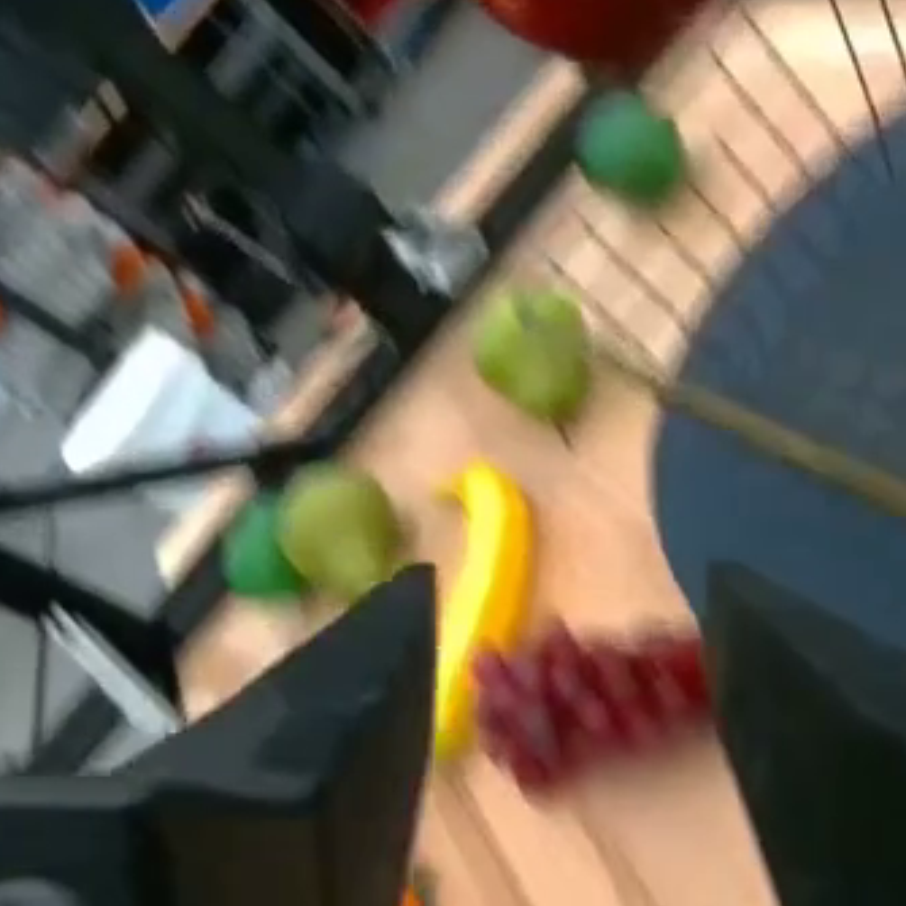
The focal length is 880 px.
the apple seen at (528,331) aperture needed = 71 mm
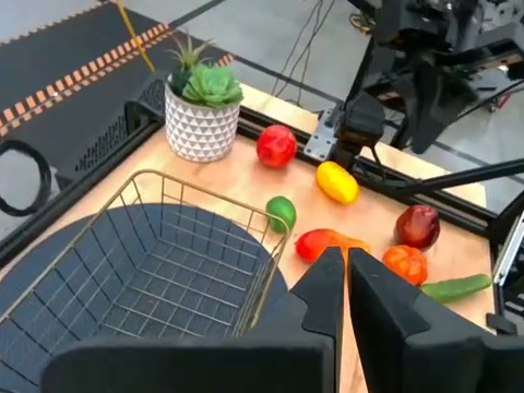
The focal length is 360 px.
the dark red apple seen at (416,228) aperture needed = 76 mm
